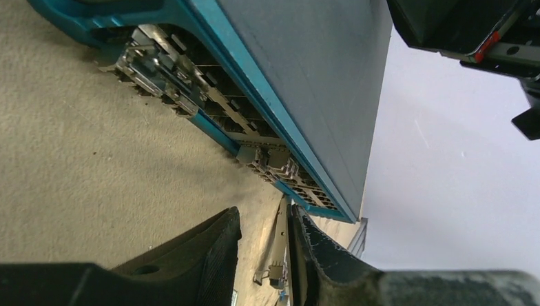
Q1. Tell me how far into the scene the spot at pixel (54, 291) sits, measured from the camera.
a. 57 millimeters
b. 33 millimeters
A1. b.

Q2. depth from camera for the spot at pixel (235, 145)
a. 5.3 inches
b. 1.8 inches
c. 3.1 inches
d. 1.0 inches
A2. a.

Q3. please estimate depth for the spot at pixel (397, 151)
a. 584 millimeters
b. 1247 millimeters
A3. a.

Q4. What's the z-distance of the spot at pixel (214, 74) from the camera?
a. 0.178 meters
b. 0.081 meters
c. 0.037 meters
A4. b.

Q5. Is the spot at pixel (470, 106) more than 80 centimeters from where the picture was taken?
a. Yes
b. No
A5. b.

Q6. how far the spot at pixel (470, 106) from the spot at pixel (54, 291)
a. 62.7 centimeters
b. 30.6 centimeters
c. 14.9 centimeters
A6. a.

